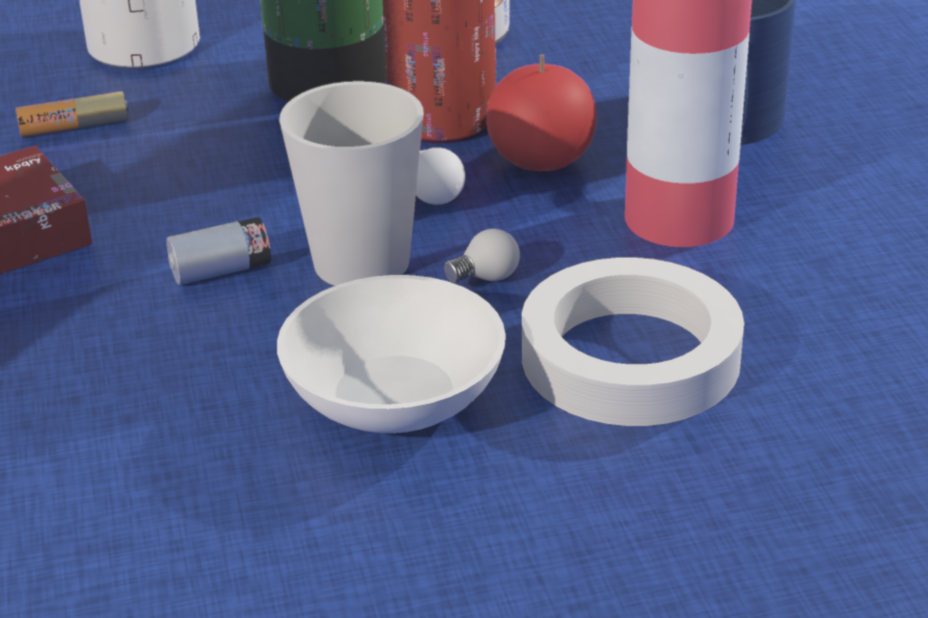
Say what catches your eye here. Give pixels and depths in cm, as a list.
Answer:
- battery [218, 250]: 87.9 cm

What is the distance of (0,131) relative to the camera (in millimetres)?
1034

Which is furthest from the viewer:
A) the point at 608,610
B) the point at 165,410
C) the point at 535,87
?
the point at 535,87

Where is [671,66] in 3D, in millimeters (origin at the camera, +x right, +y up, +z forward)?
(105, 123, 850)

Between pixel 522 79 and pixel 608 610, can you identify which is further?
pixel 522 79

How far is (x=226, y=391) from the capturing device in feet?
2.666

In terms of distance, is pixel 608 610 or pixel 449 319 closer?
pixel 608 610

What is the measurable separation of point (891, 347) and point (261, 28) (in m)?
0.516

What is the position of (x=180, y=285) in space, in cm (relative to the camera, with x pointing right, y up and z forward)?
(-15.0, 1.3, 88.9)

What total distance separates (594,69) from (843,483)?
0.419 metres

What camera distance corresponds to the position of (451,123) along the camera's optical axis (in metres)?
0.997

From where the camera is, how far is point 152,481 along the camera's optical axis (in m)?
0.759

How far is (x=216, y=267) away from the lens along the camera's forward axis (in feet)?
2.893

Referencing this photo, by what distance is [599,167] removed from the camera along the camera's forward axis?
98.1 cm

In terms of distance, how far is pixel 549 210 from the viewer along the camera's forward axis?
3.093ft

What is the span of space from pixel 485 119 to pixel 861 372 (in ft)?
0.993

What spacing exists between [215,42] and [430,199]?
27.1 centimetres

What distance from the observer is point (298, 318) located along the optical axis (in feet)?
2.639
